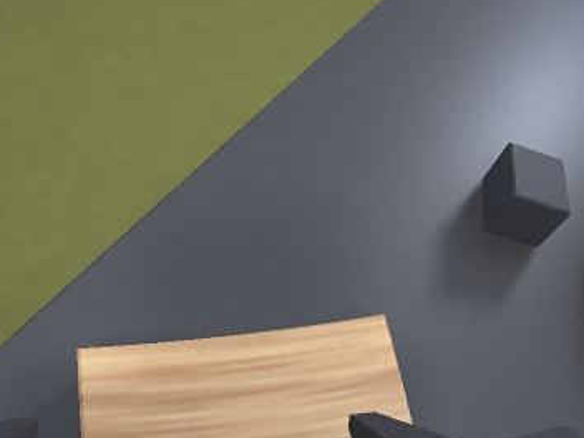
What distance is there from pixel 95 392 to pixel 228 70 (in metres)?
1.520

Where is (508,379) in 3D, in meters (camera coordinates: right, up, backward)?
(0.100, -0.073, -0.230)

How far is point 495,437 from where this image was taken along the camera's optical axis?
21.4 cm

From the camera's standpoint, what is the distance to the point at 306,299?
0.759ft

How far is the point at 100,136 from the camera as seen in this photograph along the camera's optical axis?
1370 millimetres

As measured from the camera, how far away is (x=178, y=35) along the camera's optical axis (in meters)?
1.635

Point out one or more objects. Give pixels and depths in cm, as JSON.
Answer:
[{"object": "cube", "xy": [525, 196], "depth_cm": 24.2}, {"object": "block", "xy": [234, 399], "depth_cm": 16.9}]

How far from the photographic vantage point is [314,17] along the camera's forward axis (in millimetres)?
1809

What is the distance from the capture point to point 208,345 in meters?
0.177

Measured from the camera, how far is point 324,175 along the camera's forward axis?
0.880 feet

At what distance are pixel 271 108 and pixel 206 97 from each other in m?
1.284

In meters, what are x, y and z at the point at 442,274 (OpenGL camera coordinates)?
(0.071, -0.026, -0.251)

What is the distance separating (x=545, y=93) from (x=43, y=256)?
112.0 cm

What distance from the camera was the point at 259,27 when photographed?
1726 mm
